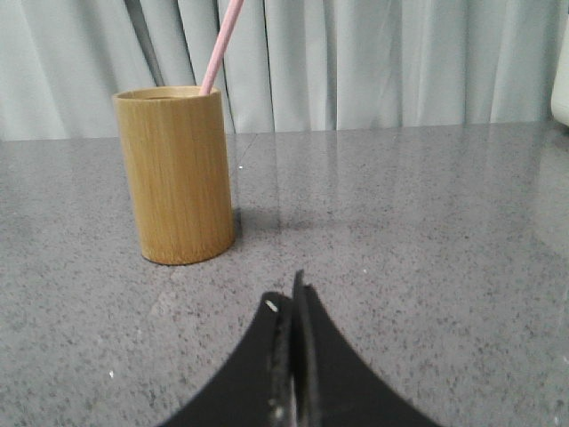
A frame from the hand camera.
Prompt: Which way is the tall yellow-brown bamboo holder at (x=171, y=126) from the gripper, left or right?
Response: Easy: left.

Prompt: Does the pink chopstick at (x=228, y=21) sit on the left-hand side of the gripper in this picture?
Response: yes

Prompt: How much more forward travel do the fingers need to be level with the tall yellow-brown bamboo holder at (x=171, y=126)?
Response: Roughly 8 in.

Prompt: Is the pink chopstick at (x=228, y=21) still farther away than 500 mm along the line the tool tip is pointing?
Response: no

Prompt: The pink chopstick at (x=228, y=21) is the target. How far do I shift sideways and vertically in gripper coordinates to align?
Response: Move the gripper 2 in left and 3 in up.

